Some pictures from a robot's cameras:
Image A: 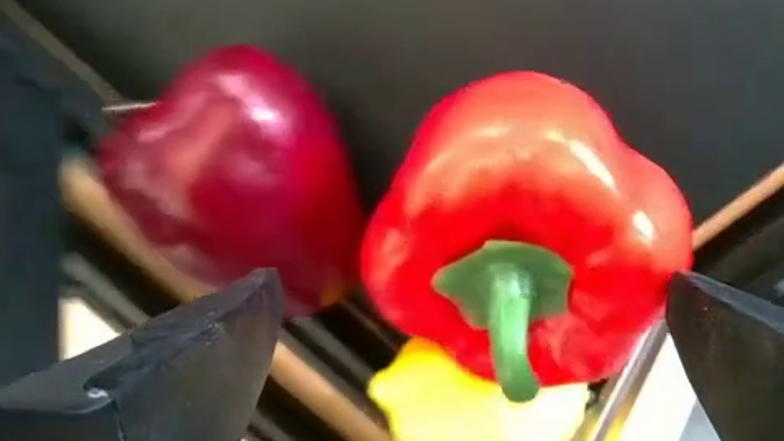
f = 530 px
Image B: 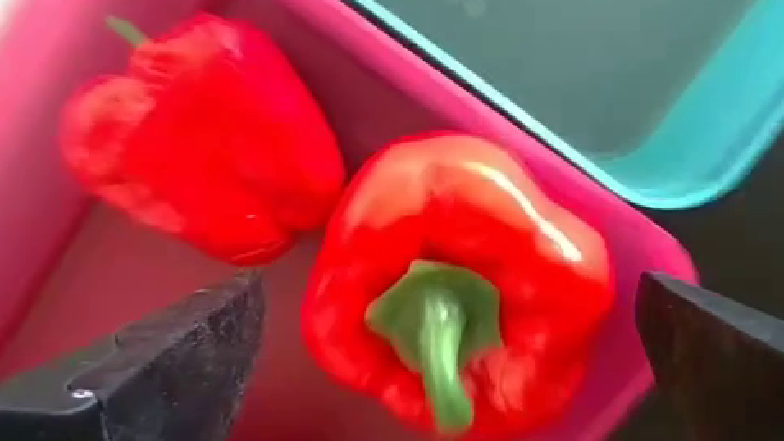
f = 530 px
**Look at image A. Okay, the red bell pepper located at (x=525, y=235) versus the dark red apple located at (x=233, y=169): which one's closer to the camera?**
The red bell pepper

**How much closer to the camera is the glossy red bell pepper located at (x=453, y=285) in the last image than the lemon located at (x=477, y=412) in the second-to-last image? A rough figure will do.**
5 cm

